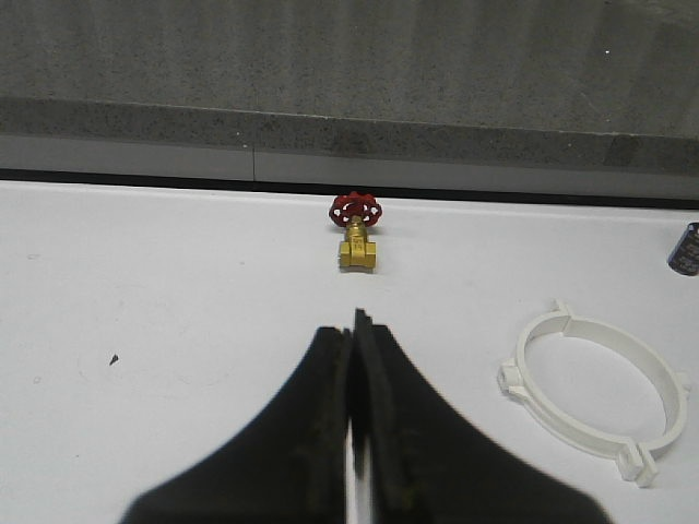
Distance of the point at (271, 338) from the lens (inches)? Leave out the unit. 17.1
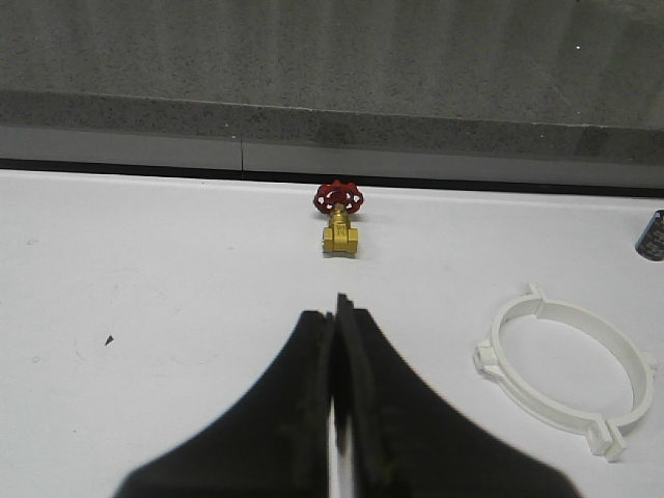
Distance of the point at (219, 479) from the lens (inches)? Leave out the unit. 2.2
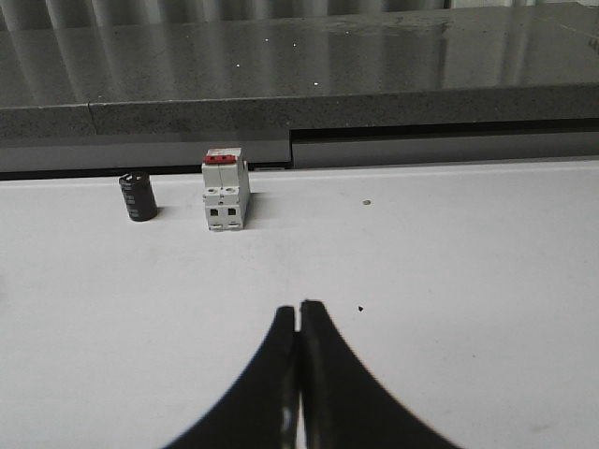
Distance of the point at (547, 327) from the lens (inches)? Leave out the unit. 13.3
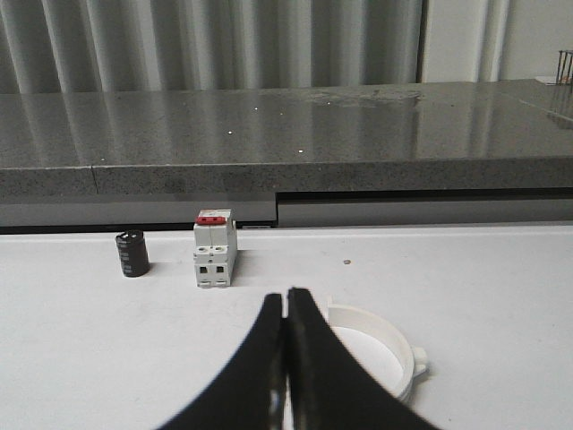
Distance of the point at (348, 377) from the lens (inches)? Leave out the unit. 2.9
